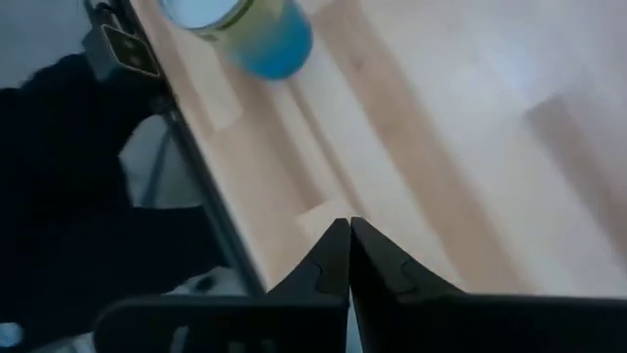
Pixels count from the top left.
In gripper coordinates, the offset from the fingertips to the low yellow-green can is 5.1 centimetres left, 7.3 centimetres up and 12.5 centimetres forward.
